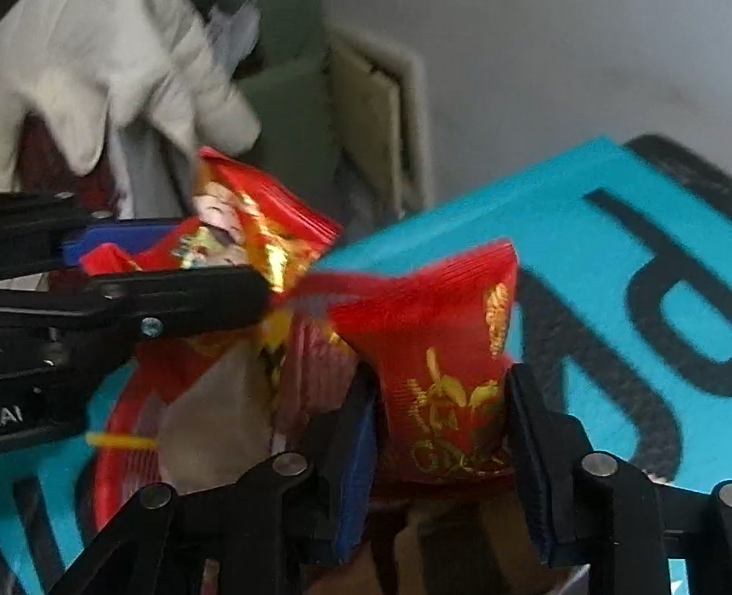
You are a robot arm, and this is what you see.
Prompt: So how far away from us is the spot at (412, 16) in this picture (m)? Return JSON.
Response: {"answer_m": 0.642}

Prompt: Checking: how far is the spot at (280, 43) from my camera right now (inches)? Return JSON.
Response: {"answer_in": 35.7}

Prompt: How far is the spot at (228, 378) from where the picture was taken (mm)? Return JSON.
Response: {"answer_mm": 145}

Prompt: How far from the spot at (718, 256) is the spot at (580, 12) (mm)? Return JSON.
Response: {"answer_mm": 298}

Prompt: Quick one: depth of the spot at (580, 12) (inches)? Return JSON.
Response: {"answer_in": 14.5}

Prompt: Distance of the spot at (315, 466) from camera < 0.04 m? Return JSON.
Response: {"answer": false}

